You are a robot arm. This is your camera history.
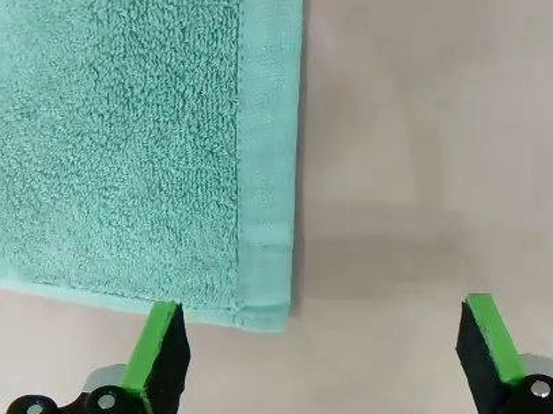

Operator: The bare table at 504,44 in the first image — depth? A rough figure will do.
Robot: 0.14 meters.
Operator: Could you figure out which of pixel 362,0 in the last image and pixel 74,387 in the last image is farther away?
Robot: Pixel 74,387 in the last image.
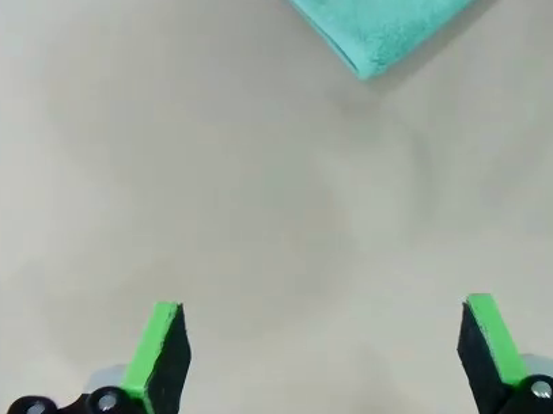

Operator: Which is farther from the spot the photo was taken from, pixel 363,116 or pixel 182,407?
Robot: Pixel 182,407.
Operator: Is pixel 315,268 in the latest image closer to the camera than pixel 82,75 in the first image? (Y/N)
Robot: N.
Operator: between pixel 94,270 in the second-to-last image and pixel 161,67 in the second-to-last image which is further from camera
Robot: Pixel 94,270 in the second-to-last image.
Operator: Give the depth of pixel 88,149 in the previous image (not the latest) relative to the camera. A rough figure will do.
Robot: 0.17 meters.
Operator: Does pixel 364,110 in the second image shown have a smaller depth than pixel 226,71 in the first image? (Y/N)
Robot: N.
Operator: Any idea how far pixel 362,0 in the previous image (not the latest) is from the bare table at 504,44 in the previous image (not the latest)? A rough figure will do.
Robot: 0.05 meters.
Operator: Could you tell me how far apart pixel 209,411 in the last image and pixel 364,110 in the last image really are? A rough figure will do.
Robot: 0.22 meters.
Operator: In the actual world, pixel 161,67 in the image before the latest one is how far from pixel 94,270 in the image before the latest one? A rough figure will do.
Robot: 0.09 meters.
